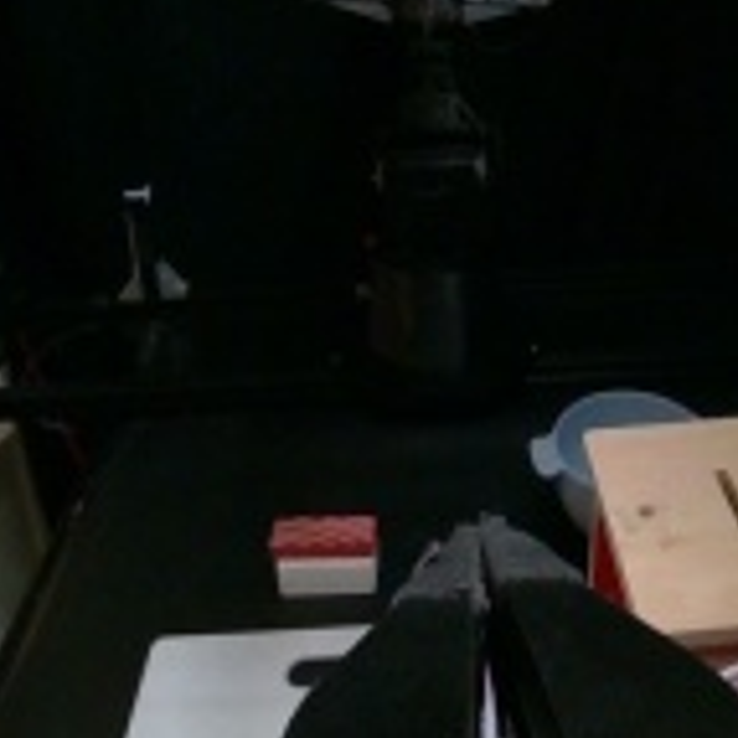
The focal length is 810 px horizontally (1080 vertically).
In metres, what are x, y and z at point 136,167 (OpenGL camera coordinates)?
(-0.253, 0.164, -0.934)

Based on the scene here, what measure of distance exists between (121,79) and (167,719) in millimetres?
577

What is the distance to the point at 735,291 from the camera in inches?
35.11

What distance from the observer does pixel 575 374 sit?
771mm

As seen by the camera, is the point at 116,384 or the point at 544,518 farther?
the point at 116,384

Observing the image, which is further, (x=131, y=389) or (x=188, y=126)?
(x=188, y=126)

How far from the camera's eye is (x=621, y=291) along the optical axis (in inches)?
35.66

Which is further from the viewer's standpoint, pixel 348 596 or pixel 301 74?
pixel 301 74

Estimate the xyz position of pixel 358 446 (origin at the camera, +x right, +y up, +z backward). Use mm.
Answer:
(-8, -51, -707)

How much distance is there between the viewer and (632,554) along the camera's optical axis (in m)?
0.420

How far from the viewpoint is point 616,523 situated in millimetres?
440

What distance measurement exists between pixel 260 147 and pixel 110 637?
0.484 metres

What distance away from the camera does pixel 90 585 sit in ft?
1.958

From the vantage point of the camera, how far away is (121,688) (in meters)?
0.520

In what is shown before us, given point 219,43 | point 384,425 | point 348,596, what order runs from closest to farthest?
point 348,596 < point 384,425 < point 219,43

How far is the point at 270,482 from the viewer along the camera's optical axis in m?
0.678

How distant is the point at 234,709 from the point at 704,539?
0.294 m

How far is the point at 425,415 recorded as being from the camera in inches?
28.65

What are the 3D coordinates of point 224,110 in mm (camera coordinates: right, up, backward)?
(-153, 205, -906)

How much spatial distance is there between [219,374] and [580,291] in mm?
405

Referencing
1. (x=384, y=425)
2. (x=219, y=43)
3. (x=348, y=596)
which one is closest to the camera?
(x=348, y=596)

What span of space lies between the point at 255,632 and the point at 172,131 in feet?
1.670

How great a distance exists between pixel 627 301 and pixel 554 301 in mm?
80
